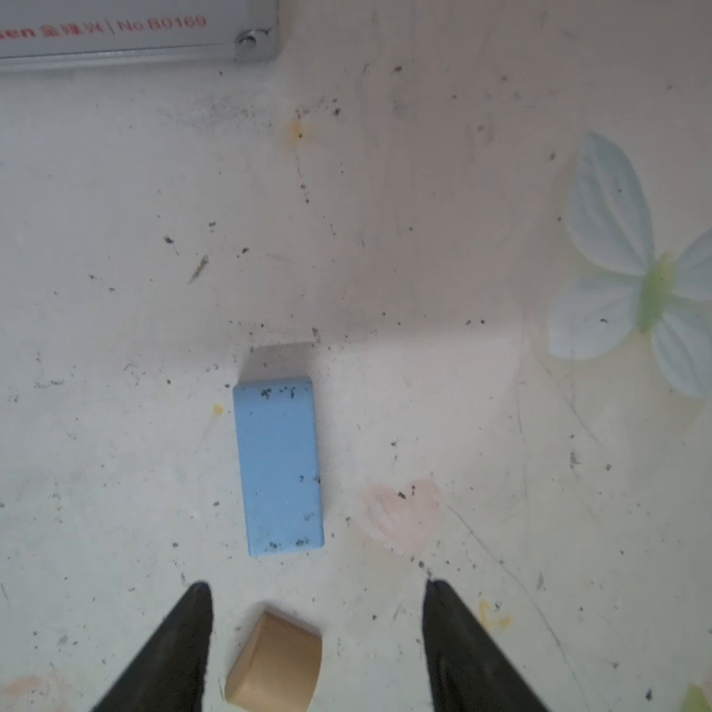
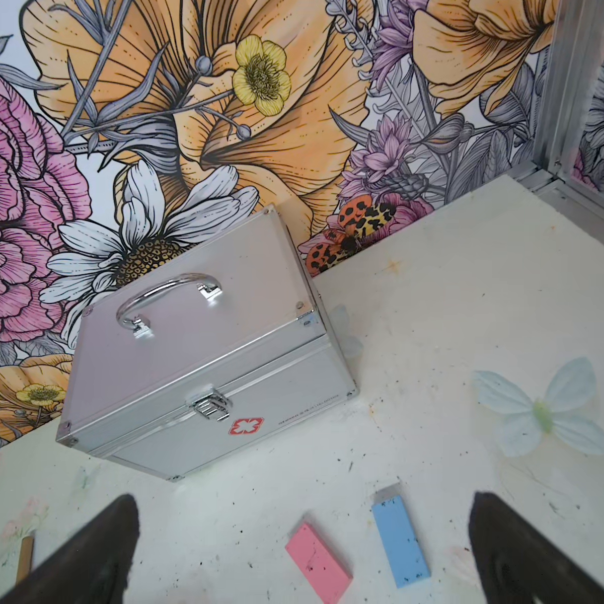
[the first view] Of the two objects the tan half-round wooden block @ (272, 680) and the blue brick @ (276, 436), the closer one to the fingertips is the blue brick.
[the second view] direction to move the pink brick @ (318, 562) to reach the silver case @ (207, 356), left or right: left
